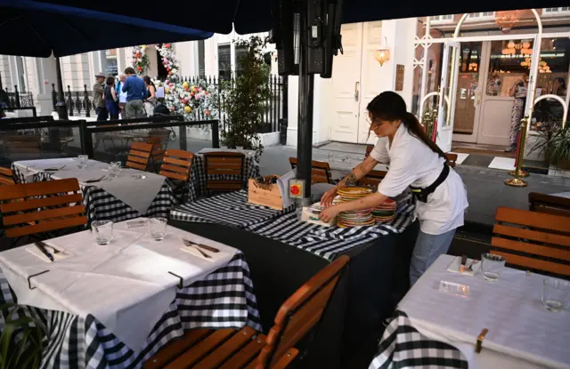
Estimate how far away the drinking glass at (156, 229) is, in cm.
253.1
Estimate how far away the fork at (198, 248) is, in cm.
229.1
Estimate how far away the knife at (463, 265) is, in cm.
218.2
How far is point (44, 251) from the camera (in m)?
2.252
